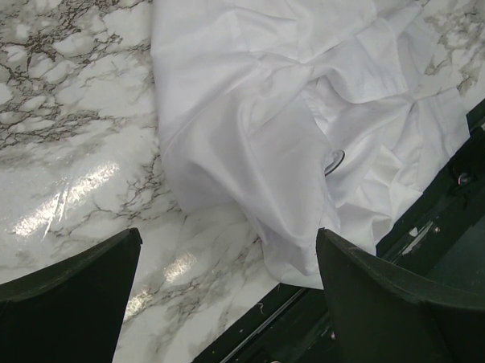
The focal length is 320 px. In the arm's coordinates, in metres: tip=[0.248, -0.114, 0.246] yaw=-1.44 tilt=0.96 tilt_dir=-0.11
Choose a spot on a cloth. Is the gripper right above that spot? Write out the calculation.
Cloth: at (271, 84)
Going straight down, the gripper lands at: (171, 220)
Gap right in the image ≈ 0.091 m
Gap up in the image ≈ 0.141 m
Image right, in the arm's axes = (cos(yaw), sin(yaw)) = (cos(-1.44), sin(-1.44)) = (0.130, -0.991)
Image up, in the arm's axes = (-sin(yaw), cos(yaw)) = (0.991, 0.130)
Move = gap right × image right + gap up × image up = 0.091 × (0.130, -0.991) + 0.141 × (0.991, 0.130) = (0.152, -0.072) m
Target = tip + move = (0.248, -0.114) + (0.152, -0.072) = (0.400, -0.186) m
Length of the move = √(0.152² + (-0.072)²) = 0.168 m
Lined up (within 0.02 m)? 0.168 ≥ 0.02, so no
